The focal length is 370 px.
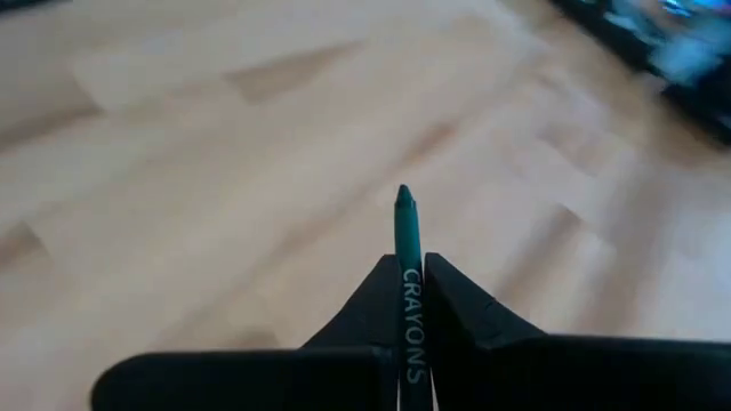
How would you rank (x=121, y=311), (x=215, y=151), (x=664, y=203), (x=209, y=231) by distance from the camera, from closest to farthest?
(x=121, y=311)
(x=209, y=231)
(x=215, y=151)
(x=664, y=203)

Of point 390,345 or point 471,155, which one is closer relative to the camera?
point 390,345

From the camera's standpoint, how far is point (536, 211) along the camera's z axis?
237mm

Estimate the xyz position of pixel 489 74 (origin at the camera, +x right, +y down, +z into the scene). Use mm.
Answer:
(92, -105, 288)

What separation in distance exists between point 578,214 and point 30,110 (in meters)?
0.323

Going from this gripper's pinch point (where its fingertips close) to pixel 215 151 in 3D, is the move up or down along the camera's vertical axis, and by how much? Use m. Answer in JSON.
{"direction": "up", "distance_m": 0.050}

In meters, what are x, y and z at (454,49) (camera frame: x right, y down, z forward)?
(0.065, -0.126, 0.291)

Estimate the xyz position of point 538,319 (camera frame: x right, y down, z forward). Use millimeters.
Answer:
(92, 61, 203)

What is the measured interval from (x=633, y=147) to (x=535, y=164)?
10.2 cm

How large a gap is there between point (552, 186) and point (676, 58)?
0.223 meters

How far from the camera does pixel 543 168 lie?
0.841ft

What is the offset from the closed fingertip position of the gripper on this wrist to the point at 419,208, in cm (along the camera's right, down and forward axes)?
(1.8, -1.9, 10.8)

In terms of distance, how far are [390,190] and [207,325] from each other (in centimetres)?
11.8

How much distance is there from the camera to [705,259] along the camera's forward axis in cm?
25.5

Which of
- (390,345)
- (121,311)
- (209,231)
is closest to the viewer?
(390,345)

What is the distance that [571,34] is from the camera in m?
0.344

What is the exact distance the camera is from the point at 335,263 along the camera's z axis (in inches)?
7.47

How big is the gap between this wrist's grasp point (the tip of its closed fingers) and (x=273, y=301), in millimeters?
90

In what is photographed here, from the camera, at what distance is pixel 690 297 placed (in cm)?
23.7

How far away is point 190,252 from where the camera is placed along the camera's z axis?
17.5cm

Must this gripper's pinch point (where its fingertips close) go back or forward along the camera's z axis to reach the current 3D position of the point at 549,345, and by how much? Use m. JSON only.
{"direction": "back", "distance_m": 0.072}

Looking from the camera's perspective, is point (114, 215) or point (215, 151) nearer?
point (114, 215)

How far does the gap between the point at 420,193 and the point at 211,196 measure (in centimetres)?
11.6

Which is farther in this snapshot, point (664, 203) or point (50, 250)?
point (664, 203)

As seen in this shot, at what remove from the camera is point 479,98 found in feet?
0.893

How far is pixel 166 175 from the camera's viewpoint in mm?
189

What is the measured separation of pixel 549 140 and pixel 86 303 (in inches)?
11.46
